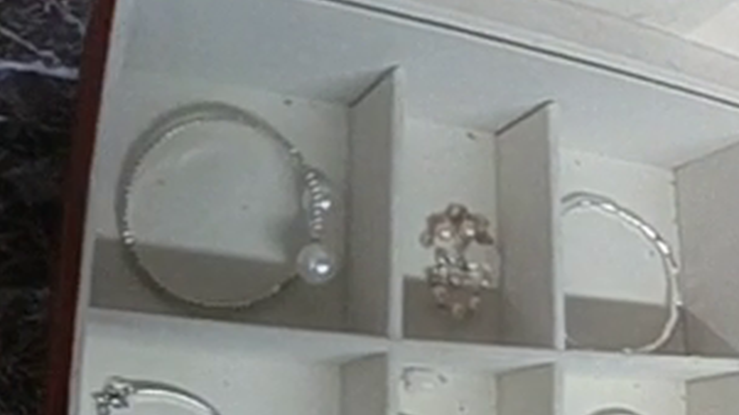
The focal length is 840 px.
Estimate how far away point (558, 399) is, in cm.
23.6
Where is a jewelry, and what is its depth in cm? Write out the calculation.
Position in the image: (315, 261)
Endpoints: (119, 206), (335, 206)
Apparent size = 335 - 119 = 216 px
Physical size ≈ 6.4 cm
Distance from the camera = focal length * physical size / apparent size = 840 * 6.4 / 216 = 24.9 cm
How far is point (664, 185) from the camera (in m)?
0.318
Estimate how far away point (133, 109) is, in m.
0.238
